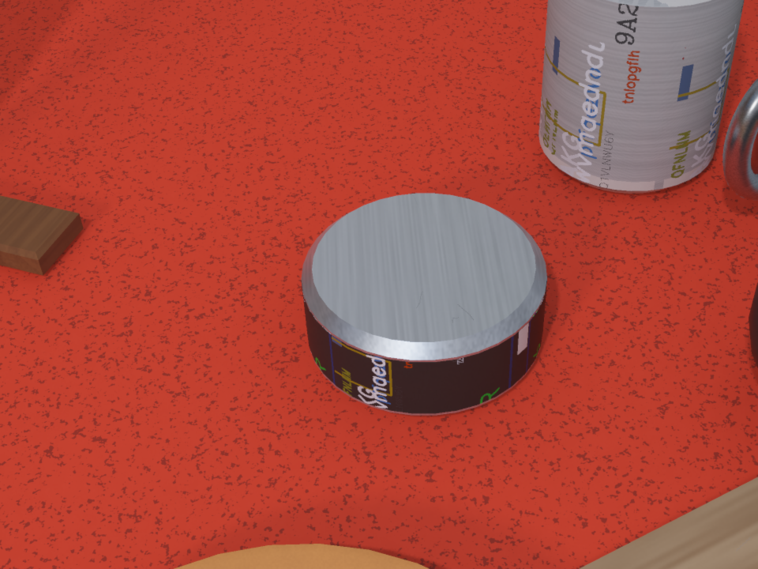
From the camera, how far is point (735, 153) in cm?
41.3

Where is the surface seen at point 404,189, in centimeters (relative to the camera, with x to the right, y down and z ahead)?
(1.1, -4.0, 48.3)

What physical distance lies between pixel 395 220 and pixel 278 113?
0.138m

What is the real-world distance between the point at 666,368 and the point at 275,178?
18.6 centimetres

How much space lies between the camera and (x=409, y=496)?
1.204 ft

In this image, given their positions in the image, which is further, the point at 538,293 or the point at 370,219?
the point at 370,219

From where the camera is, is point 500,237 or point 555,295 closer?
point 500,237

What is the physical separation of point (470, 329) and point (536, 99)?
0.191 m

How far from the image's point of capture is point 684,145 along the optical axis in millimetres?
456

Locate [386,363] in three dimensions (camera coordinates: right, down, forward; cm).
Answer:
(0.2, 2.6, 37.2)

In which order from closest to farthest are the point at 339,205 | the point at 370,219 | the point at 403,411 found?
1. the point at 403,411
2. the point at 370,219
3. the point at 339,205

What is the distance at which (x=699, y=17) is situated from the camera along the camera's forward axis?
0.416 m

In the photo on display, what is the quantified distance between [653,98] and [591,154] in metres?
0.037

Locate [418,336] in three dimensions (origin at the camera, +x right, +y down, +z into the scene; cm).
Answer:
(1.3, 1.7, 37.0)

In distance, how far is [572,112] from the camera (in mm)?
456

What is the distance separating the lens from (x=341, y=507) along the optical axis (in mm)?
365

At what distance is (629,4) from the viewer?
0.413 m

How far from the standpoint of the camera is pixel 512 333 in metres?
0.375

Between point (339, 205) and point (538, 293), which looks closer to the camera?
point (538, 293)

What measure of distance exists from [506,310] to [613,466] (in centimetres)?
6.1

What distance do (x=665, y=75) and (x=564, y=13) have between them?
1.75 inches

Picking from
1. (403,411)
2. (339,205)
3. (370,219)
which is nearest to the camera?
(403,411)

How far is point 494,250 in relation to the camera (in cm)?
40.0
